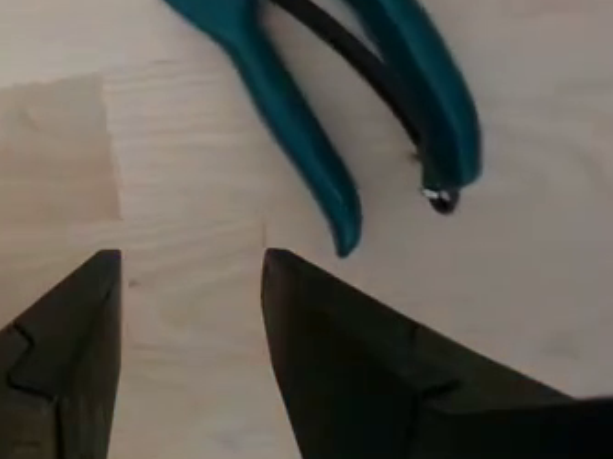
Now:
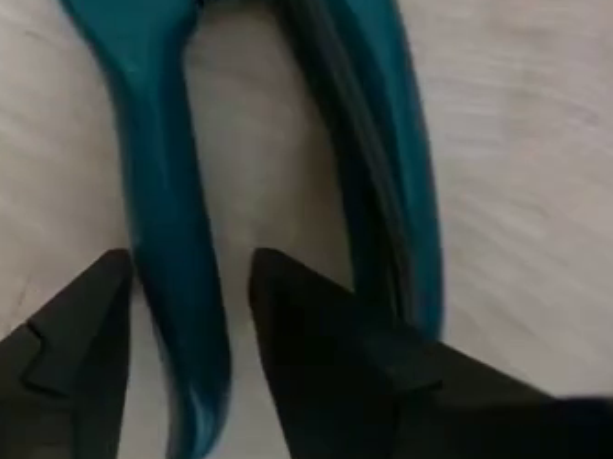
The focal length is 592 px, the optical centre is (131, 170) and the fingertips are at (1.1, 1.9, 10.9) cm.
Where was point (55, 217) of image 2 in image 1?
[259, 172]
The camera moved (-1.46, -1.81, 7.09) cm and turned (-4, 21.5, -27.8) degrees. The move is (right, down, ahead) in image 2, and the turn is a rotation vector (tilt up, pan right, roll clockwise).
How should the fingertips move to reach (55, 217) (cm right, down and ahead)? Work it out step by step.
Same point in image 1: (259, 172)
Lens distortion: small
With the camera's turn undone = (259, 172) rotated by (4, -21.5, 27.8) degrees = (37, 138)
Shift in y = 138 - 217 = -79 px
Pixels from centre = 138 - 170 = -32 px
Depth = (focal length · move down - pixels from centre · move ahead) / shift = (592 · (-1.81) - (-32) · 7.09) / (-79) = (-1071.52 - (-226.88)) / (-79) = -844.64 / (-79) = 10.7 cm
Right of the camera = (x - centre x) · depth / focal length = (55 - 131) · 10.7 / 592 = -1.4 cm
Down from the camera = (y - centre y) · depth / focal length = (217 - 170) · 10.7 / 592 = 0.8 cm
Offset = (right, down, depth) - fingertips = (-1.4, 0.8, 10.7) - (1.1, 1.9, 10.9) = (-2.5, -1.1, -0.2) cm
Between the fingers? maybe
